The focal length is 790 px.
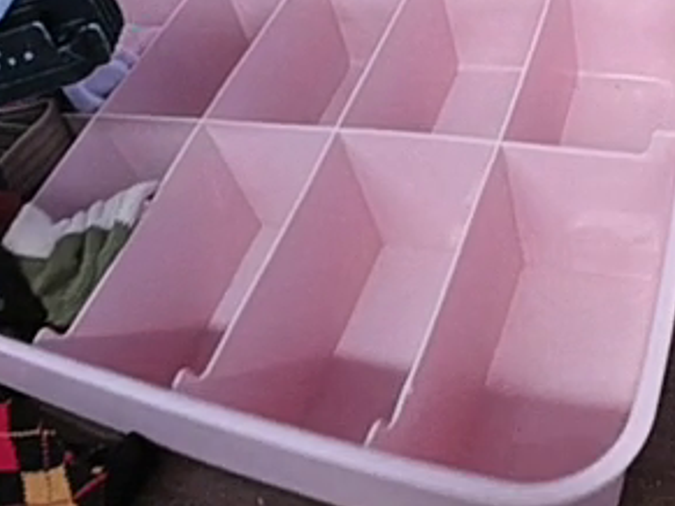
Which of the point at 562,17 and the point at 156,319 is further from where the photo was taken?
the point at 562,17

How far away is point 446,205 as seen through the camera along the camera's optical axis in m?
0.284

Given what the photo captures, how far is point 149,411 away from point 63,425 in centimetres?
9.7

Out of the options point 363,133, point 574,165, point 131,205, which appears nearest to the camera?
point 574,165

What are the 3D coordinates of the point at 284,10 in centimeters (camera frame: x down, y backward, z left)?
(-10.7, -33.6, 2.3)

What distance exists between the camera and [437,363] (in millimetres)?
227

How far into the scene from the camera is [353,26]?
36.7cm

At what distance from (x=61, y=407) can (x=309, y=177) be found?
13.2 centimetres

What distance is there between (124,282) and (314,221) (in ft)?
0.227

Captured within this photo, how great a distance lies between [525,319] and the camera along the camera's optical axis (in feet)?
0.918

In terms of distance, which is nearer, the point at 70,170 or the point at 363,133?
the point at 363,133

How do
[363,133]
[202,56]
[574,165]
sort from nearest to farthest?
1. [574,165]
2. [363,133]
3. [202,56]

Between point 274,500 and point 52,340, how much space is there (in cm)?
9.5

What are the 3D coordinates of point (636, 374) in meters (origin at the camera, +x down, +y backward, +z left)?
(0.042, -0.254, -0.102)

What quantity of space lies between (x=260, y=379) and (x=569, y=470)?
10.5 cm

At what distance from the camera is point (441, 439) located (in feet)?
0.776

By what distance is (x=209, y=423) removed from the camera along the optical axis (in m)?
0.203

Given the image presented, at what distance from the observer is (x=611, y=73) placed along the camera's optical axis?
1.081 ft

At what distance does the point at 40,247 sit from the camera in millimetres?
273

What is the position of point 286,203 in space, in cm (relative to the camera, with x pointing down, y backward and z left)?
(-2.0, -30.8, 2.0)

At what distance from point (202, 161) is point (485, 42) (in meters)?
0.147

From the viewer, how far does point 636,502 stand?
229 millimetres

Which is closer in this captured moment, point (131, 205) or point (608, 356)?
point (608, 356)
